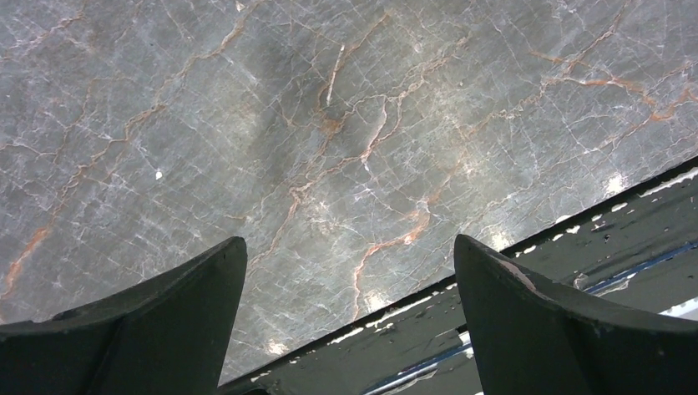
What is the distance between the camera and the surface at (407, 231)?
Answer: 24.2 centimetres.
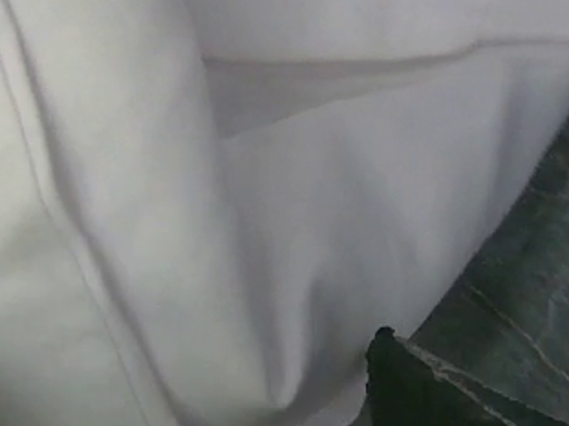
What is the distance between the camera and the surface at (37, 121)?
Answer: 13.2 centimetres.
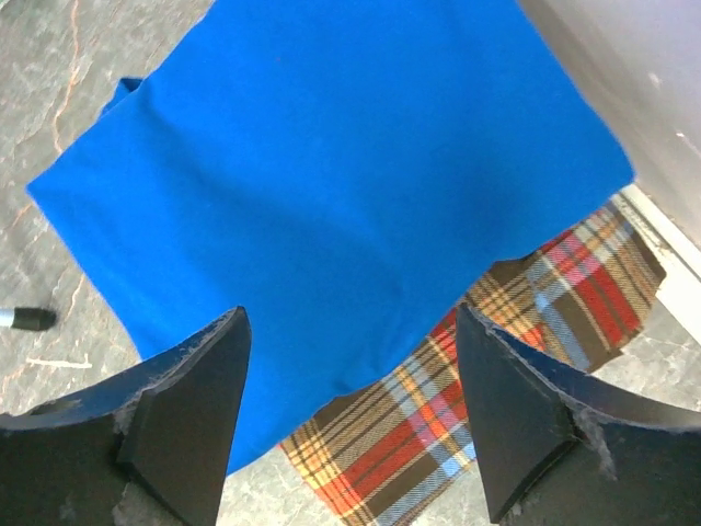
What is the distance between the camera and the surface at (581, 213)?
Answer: 21.0 centimetres.
